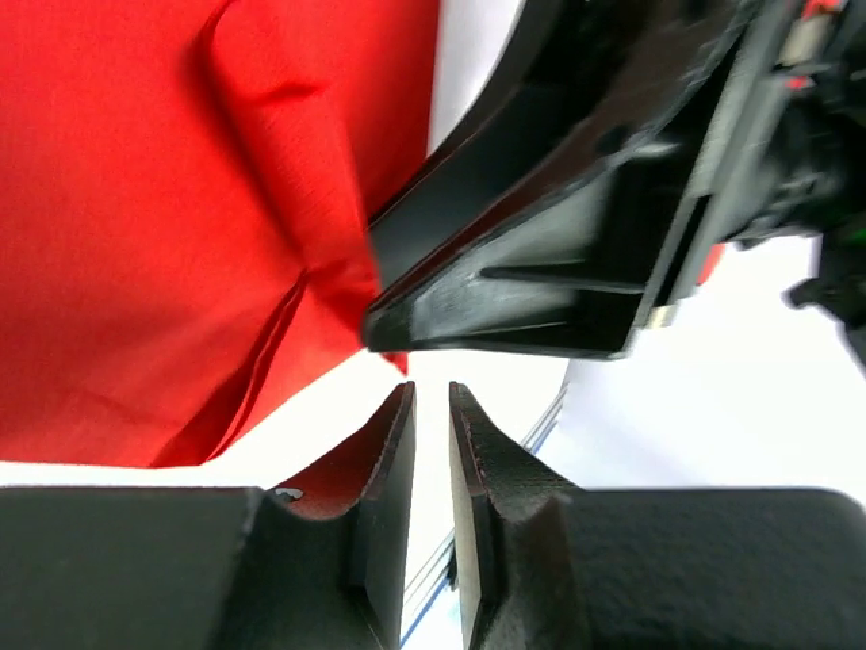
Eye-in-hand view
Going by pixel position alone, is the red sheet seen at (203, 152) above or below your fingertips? above
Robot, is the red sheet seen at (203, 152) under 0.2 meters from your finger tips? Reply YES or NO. YES
